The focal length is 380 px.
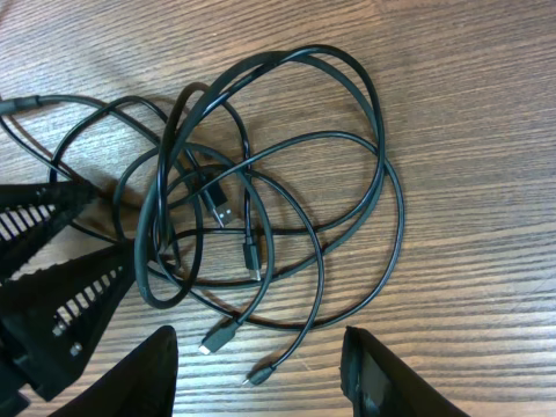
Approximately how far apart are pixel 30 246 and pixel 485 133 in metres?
0.27

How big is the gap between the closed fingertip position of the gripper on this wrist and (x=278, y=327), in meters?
0.15

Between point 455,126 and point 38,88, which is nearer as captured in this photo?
point 455,126

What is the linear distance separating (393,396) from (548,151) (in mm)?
184

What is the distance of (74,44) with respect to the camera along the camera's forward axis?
22.6 centimetres

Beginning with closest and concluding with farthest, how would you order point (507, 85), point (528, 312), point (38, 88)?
1. point (507, 85)
2. point (528, 312)
3. point (38, 88)

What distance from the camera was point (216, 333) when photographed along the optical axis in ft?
0.81

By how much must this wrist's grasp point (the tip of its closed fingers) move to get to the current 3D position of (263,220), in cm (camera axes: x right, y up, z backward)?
(-0.5, 2.8, -12.4)

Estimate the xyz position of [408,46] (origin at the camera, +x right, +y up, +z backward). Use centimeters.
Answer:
(6.7, 8.3, -19.5)

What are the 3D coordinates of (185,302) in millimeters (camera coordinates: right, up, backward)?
(-62, -63, -249)

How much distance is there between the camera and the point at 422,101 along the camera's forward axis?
0.20m

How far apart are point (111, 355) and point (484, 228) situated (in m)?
0.26

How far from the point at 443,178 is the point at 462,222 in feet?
0.09

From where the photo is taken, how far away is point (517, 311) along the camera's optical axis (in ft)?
0.70

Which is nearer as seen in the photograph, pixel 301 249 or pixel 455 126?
pixel 455 126

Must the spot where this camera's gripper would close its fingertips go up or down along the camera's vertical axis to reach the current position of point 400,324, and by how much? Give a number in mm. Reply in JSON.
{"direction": "down", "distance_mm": 35}

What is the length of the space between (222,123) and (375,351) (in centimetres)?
17.1

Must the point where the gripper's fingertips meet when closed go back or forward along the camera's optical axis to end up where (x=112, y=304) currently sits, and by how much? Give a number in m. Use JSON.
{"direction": "forward", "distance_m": 0.099}

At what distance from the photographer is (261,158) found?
220mm

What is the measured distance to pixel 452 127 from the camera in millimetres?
199

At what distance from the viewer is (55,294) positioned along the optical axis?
6.15 inches

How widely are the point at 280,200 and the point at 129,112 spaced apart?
0.11 m

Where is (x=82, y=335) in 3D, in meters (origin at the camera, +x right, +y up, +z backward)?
(-0.097, -0.063, -0.182)

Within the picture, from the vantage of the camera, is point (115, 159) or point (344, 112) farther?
point (115, 159)

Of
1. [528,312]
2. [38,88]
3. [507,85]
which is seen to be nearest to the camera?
[507,85]

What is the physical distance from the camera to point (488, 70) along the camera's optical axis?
0.625ft

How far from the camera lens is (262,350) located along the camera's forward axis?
24.7 cm
